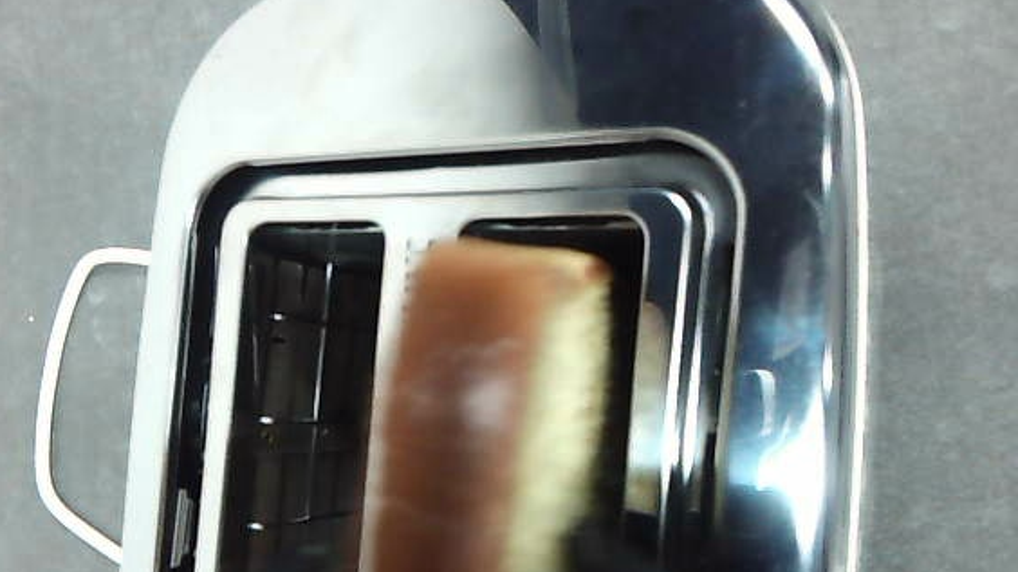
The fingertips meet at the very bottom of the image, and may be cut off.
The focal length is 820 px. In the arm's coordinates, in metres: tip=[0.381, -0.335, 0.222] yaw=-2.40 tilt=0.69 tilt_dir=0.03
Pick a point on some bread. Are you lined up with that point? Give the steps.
Bread: at (486, 489)
Spot straight below the gripper: (453, 547)
Offset right in the picture ≈ 0.006 m
Offset up in the picture ≈ 0.009 m
Picture right, in the arm's axes = (cos(yaw), sin(yaw)) = (cos(-2.40), sin(-2.40)) = (-0.737, -0.675)
Picture up, in the arm's axes = (-sin(yaw), cos(yaw)) = (0.675, -0.737)
Move = offset right × picture right + offset up × picture up = 0.006 × (-0.737, -0.675) + 0.009 × (0.675, -0.737) = (0.002, -0.011) m
Goal = tip + move = (0.381, -0.335) + (0.002, -0.011) = (0.383, -0.346) m
Length of the move = √(0.002² + (-0.011)²) = 0.011 m
Lined up (within 0.02 m)? 0.011 < 0.02, so yes
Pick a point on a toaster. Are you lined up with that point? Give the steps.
Toaster: at (800, 309)
Spot straight below the gripper: (453, 547)
Offset right in the picture ≈ 0.050 m
Offset up in the picture ≈ 0.038 m
Picture right, in the arm's axes = (cos(yaw), sin(yaw)) = (cos(-2.40), sin(-2.40)) = (-0.737, -0.675)
Picture up, in the arm's axes = (-sin(yaw), cos(yaw)) = (0.675, -0.737)
Move = offset right × picture right + offset up × picture up = 0.050 × (-0.737, -0.675) + 0.038 × (0.675, -0.737) = (-0.011, -0.062) m
Goal = tip + move = (0.381, -0.335) + (-0.011, -0.062) = (0.370, -0.397) m
Length of the move = √((-0.011)² + (-0.062)²) = 0.063 m
Lined up (within 0.02 m)? 0.063 ≥ 0.02, so no
